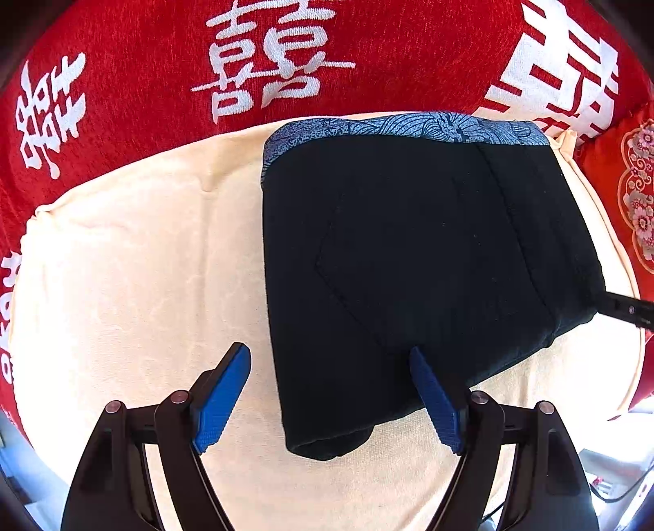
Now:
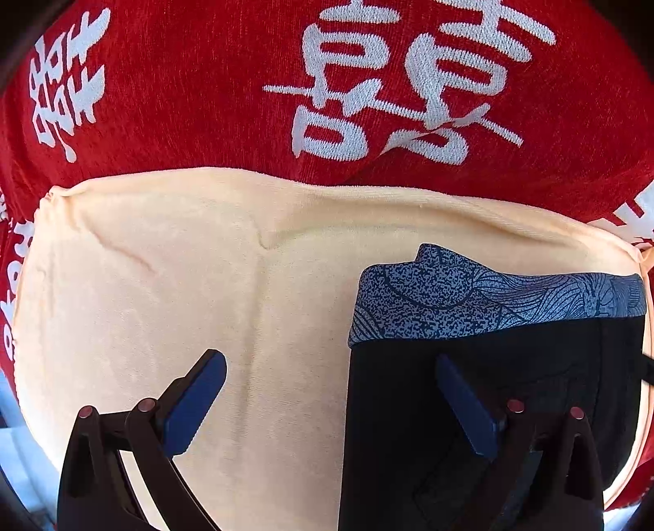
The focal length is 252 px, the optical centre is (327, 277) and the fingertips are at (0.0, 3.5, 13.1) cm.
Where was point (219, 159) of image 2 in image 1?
[168, 144]
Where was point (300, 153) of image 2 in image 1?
[217, 119]
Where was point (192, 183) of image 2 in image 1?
[151, 166]
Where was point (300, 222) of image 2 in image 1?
[226, 162]
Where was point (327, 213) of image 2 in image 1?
[242, 150]
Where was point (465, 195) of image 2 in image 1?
[335, 114]
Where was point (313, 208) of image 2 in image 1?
[232, 148]
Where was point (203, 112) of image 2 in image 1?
[155, 114]
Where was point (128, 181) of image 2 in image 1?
[103, 179]
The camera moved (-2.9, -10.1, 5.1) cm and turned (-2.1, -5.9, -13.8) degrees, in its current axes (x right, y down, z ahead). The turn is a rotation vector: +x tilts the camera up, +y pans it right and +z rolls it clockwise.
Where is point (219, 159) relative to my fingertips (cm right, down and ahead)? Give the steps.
Same point in image 1: (168, 144)
Lens distortion: too large to triangulate
Depth: about 17.3 cm
Right of the camera: about -8.6 cm
Down from the camera: about -9.5 cm
Offset = (right, down, depth) - fingertips = (-8.6, -9.5, 17.3) - (0.0, 3.5, 13.1) = (-8.6, -13.0, 4.2) cm
Between the fingers? no
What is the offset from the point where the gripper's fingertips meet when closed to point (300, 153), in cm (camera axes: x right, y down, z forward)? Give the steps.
Same point in image 1: (217, 119)
Lens distortion: too large to triangulate
Depth: about 14.0 cm
Right of the camera: about -1.6 cm
Down from the camera: about -7.6 cm
Offset = (right, down, depth) - fingertips = (-1.6, -7.6, 14.0) - (0.0, 3.5, 13.1) = (-1.6, -11.1, 0.9) cm
Between the fingers? no
